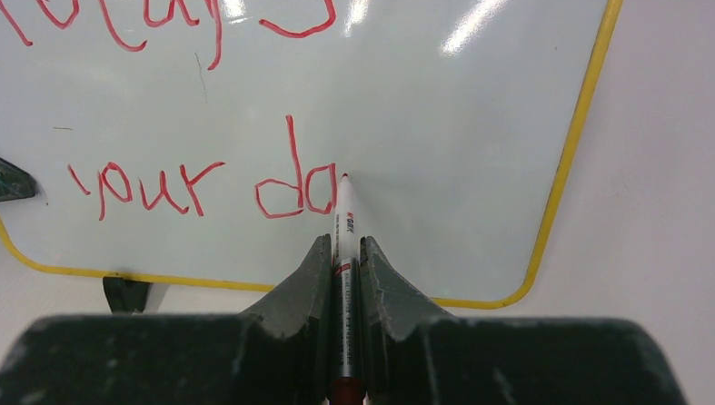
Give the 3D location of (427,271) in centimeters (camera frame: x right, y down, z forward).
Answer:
(4.2, 4.2, 23.9)

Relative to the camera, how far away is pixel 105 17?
0.613 ft

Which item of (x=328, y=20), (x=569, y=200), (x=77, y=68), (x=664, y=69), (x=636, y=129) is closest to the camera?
(x=328, y=20)

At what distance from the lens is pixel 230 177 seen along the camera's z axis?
0.728 ft

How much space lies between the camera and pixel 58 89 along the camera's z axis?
20.6cm

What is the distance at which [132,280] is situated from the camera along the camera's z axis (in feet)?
0.868

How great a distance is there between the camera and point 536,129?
7.60 inches

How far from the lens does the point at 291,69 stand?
0.191m

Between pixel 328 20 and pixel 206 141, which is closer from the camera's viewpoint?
pixel 328 20

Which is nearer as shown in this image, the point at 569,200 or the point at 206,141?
the point at 206,141

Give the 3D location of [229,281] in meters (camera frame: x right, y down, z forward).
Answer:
(-0.084, 0.052, 0.256)

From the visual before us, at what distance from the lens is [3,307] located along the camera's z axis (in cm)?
27.9

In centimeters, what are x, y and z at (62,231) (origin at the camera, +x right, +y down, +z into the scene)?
(-19.2, 1.9, 25.0)

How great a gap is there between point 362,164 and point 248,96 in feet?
0.225

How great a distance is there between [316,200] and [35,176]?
174mm

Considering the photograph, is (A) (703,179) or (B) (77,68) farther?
(A) (703,179)

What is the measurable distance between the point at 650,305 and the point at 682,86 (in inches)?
8.50

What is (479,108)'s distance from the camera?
191 millimetres

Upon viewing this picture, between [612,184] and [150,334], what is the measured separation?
1.196ft

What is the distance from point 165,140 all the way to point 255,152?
0.051 metres

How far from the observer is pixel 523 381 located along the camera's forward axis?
31mm

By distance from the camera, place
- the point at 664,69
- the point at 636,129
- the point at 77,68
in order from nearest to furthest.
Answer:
the point at 77,68
the point at 636,129
the point at 664,69
